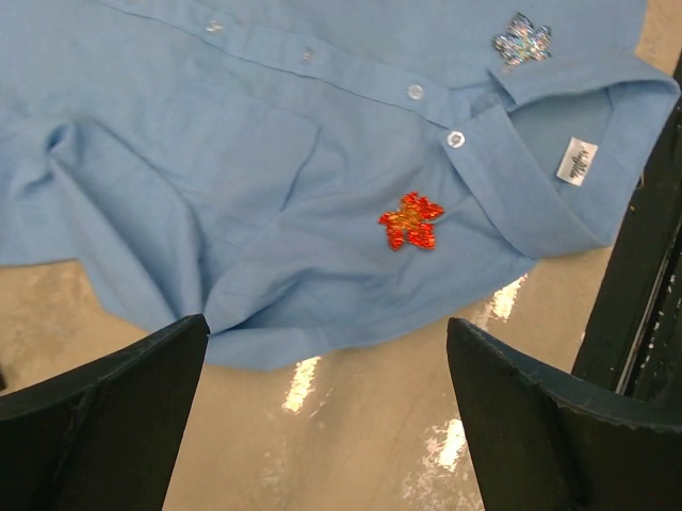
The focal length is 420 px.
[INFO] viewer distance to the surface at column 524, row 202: 28cm
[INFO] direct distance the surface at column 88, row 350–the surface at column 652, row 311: 44cm
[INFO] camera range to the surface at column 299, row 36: 33cm
